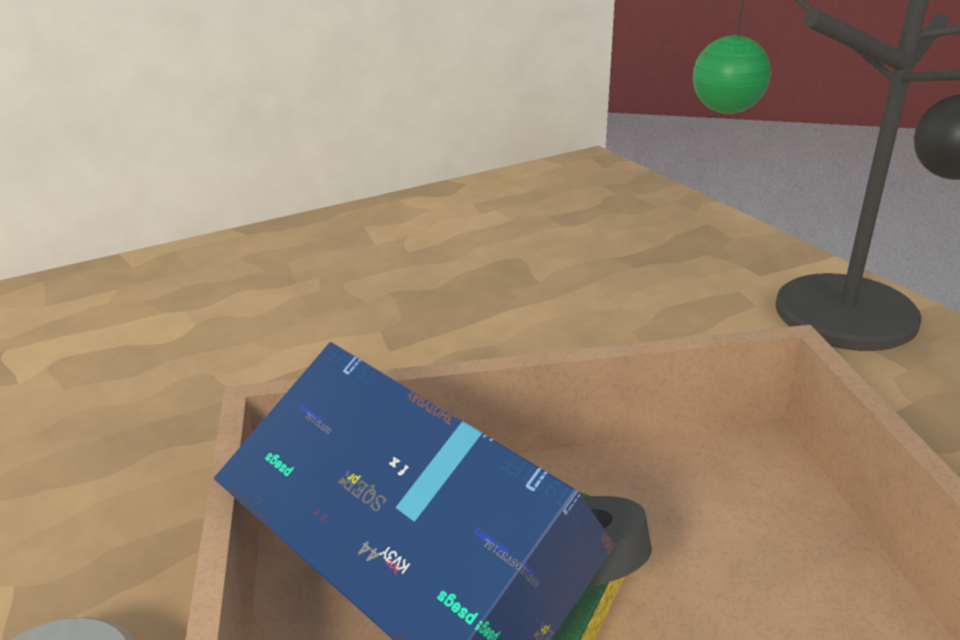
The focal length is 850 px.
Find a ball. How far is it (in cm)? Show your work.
Position in the image: (731, 74)
Edges: (693, 75), (770, 75)
Size in pixels = 770 − 693 = 77 px
Physical size ≈ 6.5 cm
Distance from the camera = focal length × physical size / size in pixels = 850 × 6.5 / 77 = 71.8 cm
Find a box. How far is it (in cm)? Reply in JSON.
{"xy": [415, 509], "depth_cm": 38.8}
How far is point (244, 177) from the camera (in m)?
0.921
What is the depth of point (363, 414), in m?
0.432
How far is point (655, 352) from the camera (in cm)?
57.2
